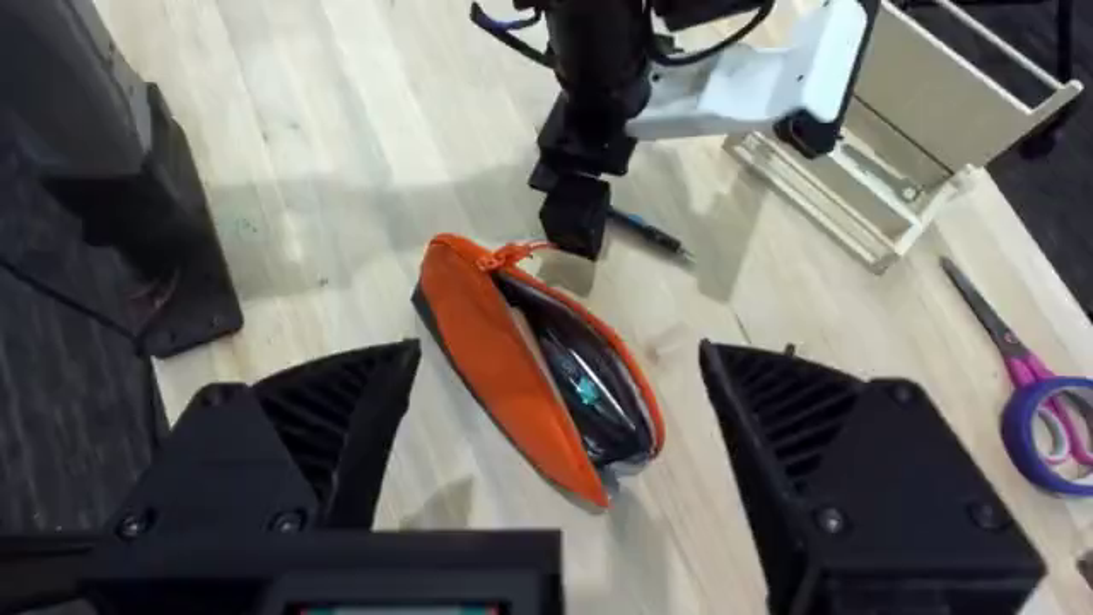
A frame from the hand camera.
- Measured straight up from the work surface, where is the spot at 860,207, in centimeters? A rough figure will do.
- 2cm
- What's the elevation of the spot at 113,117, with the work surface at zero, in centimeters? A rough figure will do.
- 17cm
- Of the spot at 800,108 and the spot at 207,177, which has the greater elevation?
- the spot at 800,108
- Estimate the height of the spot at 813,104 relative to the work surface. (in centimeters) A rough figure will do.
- 24cm
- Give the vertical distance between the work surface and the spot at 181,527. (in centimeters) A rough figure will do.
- 40cm
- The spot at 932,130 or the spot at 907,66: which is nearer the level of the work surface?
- the spot at 932,130
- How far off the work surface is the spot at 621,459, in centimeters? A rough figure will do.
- 3cm
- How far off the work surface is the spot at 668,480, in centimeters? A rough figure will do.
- 0cm
